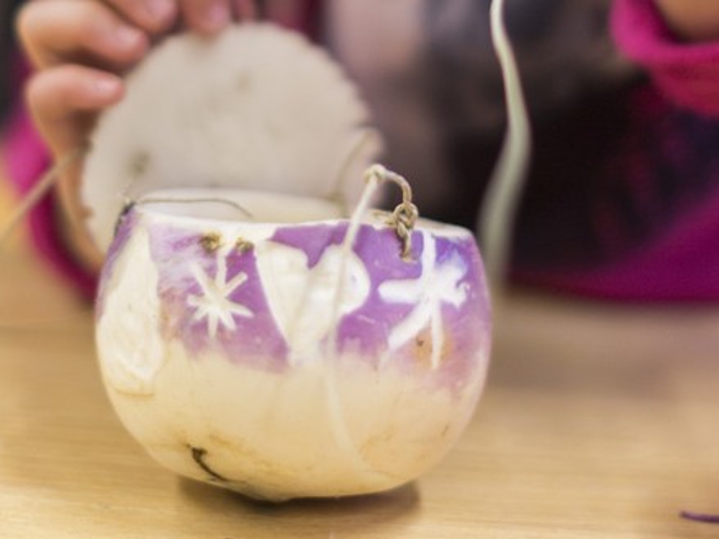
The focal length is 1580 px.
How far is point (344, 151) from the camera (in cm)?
41.7
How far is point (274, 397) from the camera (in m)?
0.324
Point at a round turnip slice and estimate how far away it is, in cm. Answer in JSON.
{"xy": [230, 125], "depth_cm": 41.9}
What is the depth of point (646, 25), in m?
0.450
